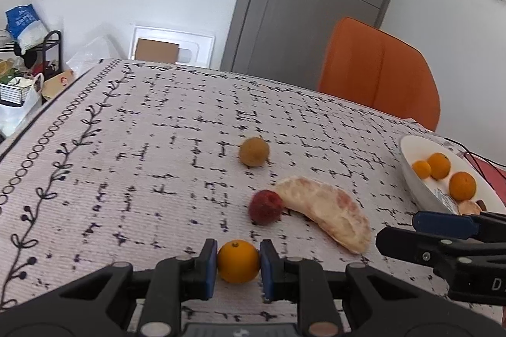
Which way would a fan aimed from the small round orange @ <237, 257> at the peeled segment push the air, left or right as seen by the camera? Right.
Rotate this picture by 180°. Which side is the small round orange @ <237, 257> on relative to the peeled segment, left or right? Right.
Adding atmospheric haze in post, where far objects fade toward gray, which of the small round orange @ <237, 257> or the small brownish round fruit @ <254, 150> would fade more toward gray? The small brownish round fruit.
